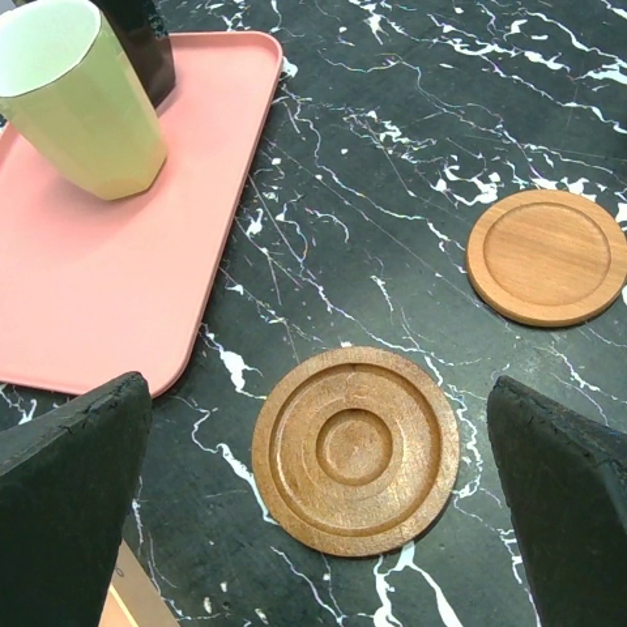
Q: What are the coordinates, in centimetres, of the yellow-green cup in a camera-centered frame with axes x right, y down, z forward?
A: (-15.2, -13.6, 30.8)
